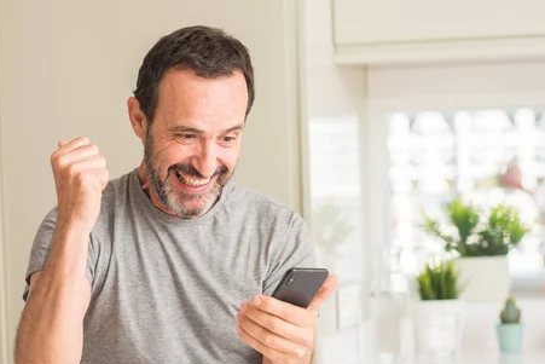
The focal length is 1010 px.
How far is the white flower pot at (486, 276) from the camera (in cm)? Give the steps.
Edges: (458, 279), (510, 279)
Real span ≈ 14.5 cm
Span in the image = 510 - 458 = 52 px
Distance from the camera = focal length × real span / span in the image = 1010 × 14.5 / 52 = 281.6 cm
